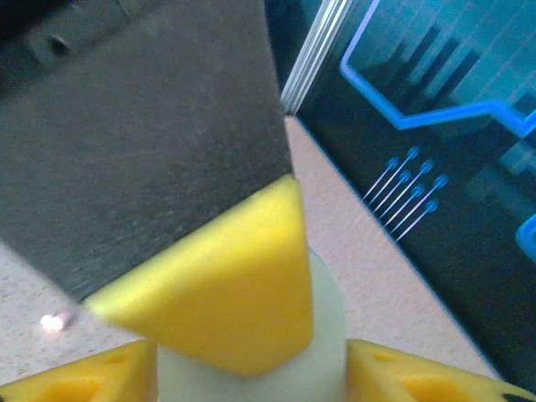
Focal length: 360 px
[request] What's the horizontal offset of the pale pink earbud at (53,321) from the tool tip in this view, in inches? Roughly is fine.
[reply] Left: 7 inches.
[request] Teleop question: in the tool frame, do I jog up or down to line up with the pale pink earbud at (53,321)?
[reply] Down.
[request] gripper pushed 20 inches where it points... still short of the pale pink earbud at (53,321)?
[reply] No.
